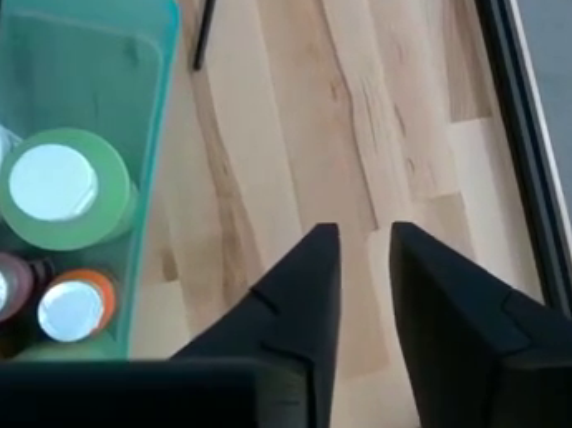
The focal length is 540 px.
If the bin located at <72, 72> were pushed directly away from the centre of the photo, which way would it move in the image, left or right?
left
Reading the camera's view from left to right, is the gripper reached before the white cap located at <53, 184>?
no
